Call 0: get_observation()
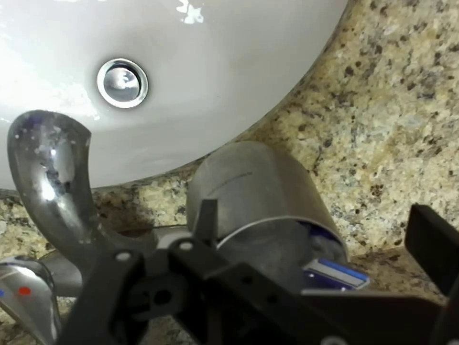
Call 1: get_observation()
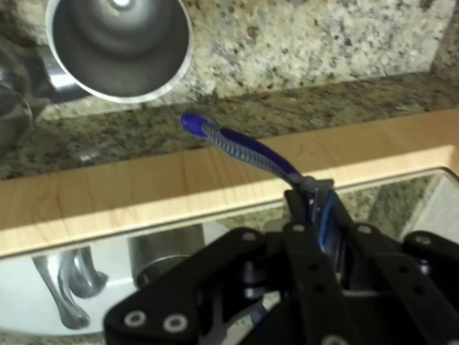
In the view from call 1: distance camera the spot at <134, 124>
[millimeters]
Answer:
342
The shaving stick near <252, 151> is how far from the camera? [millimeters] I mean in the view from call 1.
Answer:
174
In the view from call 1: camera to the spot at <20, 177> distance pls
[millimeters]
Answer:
287
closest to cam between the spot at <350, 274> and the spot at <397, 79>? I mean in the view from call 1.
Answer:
spot at <350, 274>
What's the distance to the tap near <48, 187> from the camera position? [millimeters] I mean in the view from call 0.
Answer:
183
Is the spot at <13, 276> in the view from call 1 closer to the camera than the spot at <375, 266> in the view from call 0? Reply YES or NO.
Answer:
NO
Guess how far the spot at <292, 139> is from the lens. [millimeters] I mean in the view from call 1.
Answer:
318
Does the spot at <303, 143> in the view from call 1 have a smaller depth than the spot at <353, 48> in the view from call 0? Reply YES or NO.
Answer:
NO
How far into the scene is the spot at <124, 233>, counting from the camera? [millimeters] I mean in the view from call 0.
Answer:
284
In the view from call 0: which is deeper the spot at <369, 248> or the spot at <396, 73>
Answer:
spot at <369, 248>
